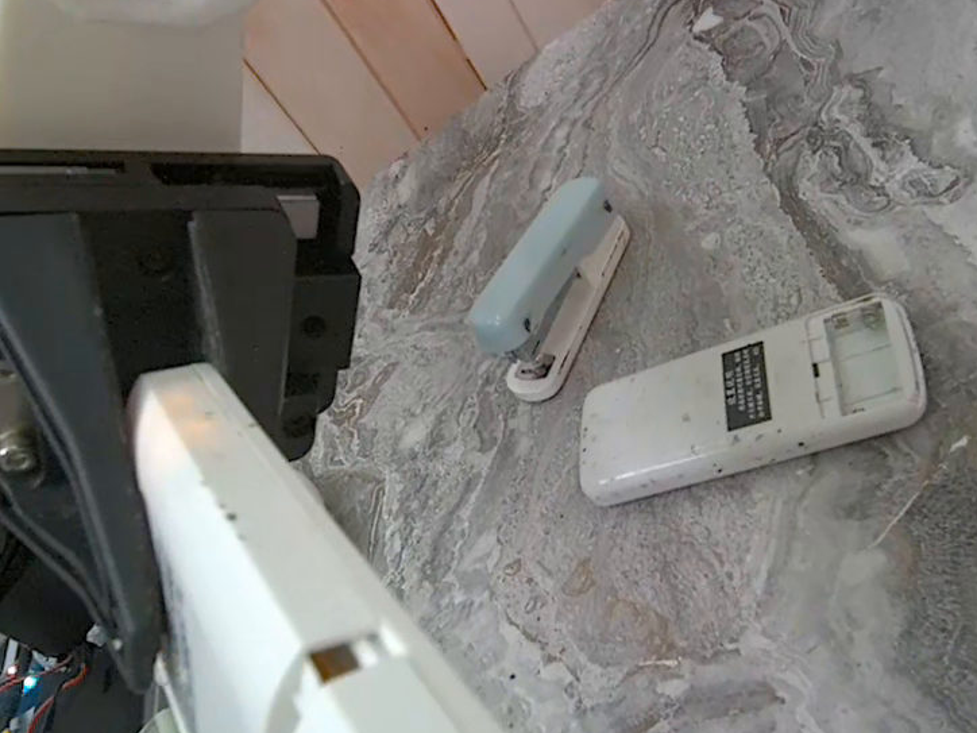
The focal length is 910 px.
### Is the white remote control to the right of the stapler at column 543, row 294 or to the left of it, in the image?
Right

### If the fingers spread to 7.5 centimeters, is the white remote control too wide for them? Reply YES or NO.
NO

